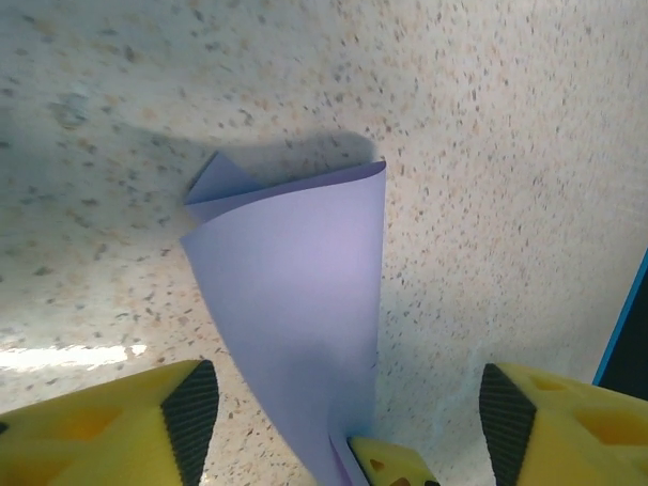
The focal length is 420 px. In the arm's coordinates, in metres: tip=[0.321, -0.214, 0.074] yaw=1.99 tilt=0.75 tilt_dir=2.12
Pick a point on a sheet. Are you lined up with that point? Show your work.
Sheet: pixel (301, 315)
Going straight down, the gripper lands at: (226, 285)
Error right in the picture ≈ 0.027 m
Error up in the picture ≈ -0.023 m
Picture right, in the arm's axes = (cos(yaw), sin(yaw)) = (cos(1.99), sin(1.99)) = (-0.407, 0.913)
Picture up, in the arm's axes = (-sin(yaw), cos(yaw)) = (-0.913, -0.407)
Move = error right × picture right + error up × picture up = 0.027 × (-0.407, 0.913) + (-0.023) × (-0.913, -0.407) = (0.010, 0.034) m
New position = tip + move = (0.321, -0.214) + (0.010, 0.034) = (0.331, -0.180) m
Distance to move = √(0.010² + 0.034²) = 0.035 m
Lined up (within 0.02 m)? 0.035 ≥ 0.02, so no
